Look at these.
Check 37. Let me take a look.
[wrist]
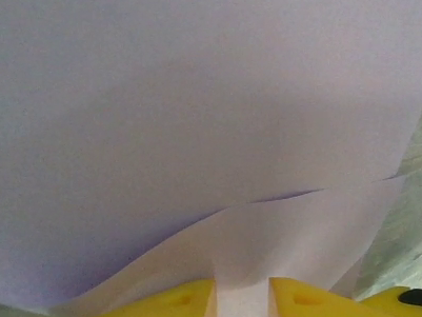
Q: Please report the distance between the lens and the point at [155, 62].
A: 6.3cm
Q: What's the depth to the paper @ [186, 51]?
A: 6.5cm
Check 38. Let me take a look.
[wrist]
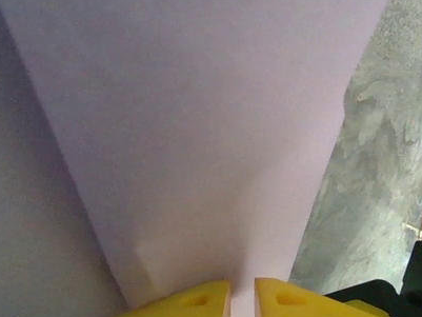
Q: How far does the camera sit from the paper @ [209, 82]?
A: 7.4cm
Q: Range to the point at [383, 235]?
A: 26.5cm
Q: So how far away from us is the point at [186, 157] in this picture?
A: 7.8cm
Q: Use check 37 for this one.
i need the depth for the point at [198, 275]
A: 8.7cm
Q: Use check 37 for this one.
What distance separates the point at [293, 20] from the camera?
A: 7.2cm
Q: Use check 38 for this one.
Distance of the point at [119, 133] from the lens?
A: 6.4cm
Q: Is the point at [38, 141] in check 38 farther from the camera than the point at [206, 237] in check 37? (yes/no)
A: No
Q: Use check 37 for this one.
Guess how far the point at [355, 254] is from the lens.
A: 12.4cm
